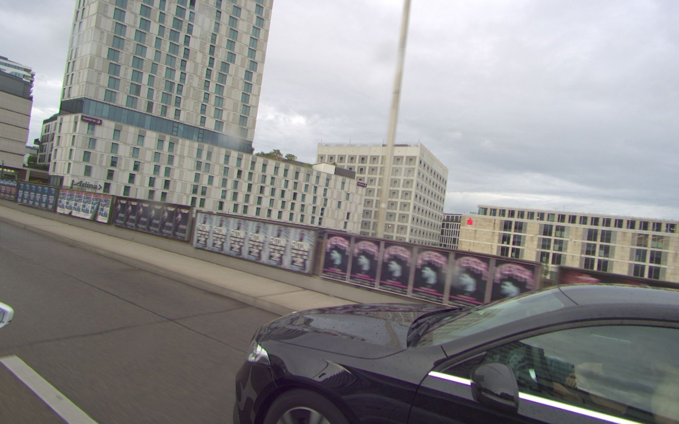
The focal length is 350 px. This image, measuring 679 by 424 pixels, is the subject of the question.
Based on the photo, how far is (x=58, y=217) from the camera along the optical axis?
513 inches

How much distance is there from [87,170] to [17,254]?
83.9 metres

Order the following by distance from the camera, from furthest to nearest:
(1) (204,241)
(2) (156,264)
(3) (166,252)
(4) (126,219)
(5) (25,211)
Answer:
(5) (25,211) → (4) (126,219) → (3) (166,252) → (1) (204,241) → (2) (156,264)

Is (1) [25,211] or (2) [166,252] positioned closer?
(2) [166,252]

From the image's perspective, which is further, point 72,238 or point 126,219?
point 126,219

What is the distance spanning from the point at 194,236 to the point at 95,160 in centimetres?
8395

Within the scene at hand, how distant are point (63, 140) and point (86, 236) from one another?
289 feet

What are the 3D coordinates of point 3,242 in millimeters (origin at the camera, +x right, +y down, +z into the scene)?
(-8027, 473, 8290)

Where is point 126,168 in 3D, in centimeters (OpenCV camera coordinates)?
(-4839, -1159, 7851)

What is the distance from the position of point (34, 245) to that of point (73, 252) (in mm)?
1201

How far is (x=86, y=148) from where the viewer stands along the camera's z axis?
7465cm

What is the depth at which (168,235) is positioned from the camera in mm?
9519

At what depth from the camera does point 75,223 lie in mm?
12300

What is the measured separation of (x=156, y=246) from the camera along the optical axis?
9.74 m

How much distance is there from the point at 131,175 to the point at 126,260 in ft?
276

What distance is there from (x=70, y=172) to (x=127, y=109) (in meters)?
17.6

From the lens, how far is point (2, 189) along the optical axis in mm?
16010

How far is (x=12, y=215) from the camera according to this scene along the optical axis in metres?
13.2

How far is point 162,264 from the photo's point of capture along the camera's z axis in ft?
24.9

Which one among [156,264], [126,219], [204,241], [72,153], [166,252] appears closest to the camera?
[156,264]

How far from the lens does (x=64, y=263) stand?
691 centimetres

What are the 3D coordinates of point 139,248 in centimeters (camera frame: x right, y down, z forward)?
(-541, 70, 936)

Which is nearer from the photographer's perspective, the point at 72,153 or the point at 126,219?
the point at 126,219
